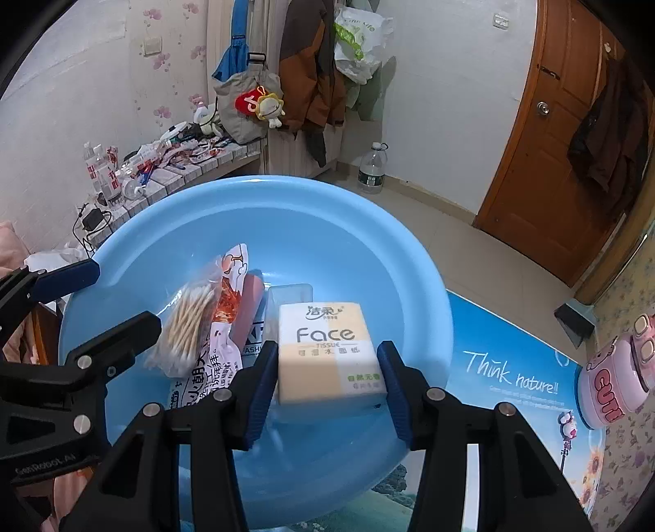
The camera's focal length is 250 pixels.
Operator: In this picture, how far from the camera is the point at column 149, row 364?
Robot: About 0.136 meters
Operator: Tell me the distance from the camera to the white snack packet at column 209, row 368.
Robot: About 0.142 meters
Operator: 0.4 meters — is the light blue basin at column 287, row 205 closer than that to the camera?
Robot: Yes
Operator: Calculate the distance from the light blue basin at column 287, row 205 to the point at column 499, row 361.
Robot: About 0.262 meters
